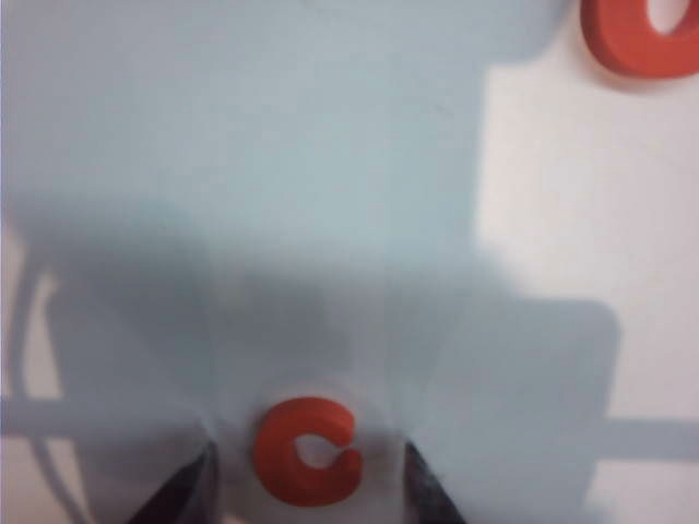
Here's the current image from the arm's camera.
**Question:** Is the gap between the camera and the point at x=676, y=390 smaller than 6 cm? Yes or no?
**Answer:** No

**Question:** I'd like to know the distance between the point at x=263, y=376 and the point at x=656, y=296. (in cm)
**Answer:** As the crow flies, the point at x=263, y=376 to the point at x=656, y=296 is 7.7 cm.

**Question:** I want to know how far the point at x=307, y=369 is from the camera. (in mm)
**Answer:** Looking through the camera, the point at x=307, y=369 is about 100 mm away.

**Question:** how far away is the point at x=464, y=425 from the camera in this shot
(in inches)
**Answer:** Along the camera's viewing axis, the point at x=464, y=425 is 4.1 in out.

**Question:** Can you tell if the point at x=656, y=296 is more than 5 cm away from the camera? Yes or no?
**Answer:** Yes

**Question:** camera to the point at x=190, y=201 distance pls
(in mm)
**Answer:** From the lens, the point at x=190, y=201 is about 90 mm away.

